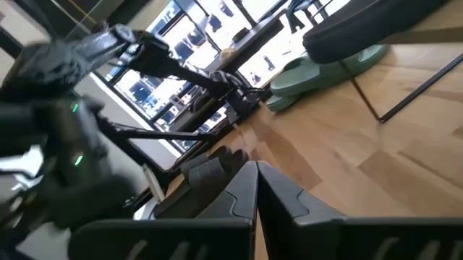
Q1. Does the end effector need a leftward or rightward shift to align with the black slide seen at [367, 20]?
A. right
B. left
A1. A. right

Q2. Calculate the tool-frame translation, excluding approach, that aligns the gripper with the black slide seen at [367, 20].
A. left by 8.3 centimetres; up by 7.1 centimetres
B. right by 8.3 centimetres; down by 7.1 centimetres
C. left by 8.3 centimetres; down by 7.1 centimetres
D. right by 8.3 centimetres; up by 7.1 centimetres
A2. D. right by 8.3 centimetres; up by 7.1 centimetres

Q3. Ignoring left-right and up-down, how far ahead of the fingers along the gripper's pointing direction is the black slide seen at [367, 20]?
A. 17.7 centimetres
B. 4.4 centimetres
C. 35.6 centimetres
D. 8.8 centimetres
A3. D. 8.8 centimetres

